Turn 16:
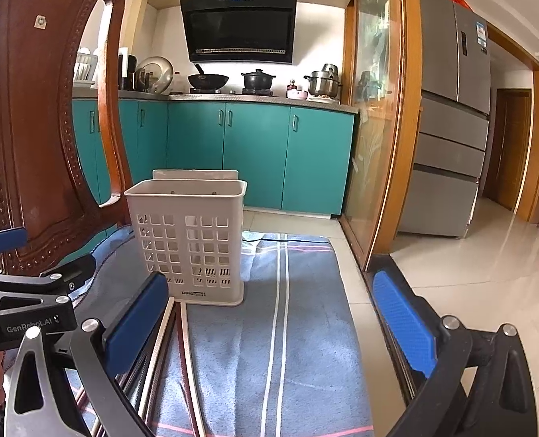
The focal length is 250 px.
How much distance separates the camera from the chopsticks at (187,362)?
22.3 cm
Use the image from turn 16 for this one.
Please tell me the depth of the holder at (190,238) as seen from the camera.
27.8 cm
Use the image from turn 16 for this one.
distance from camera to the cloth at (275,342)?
26.4 cm
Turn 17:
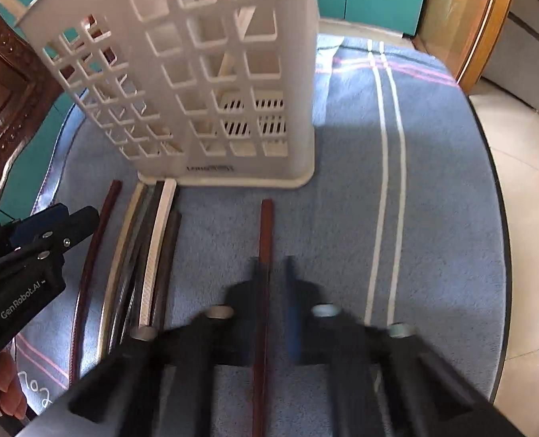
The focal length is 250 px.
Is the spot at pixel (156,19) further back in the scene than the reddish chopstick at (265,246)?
nope
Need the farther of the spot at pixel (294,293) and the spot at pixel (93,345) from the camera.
the spot at pixel (93,345)
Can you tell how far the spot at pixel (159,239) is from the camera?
14.7 cm
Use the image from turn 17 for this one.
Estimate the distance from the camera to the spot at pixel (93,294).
14.2 cm
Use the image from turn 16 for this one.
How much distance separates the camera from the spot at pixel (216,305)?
31.7 cm
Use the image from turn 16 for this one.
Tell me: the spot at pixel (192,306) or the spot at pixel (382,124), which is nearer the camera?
the spot at pixel (192,306)
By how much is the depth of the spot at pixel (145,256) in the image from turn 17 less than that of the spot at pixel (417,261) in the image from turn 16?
113.3 cm
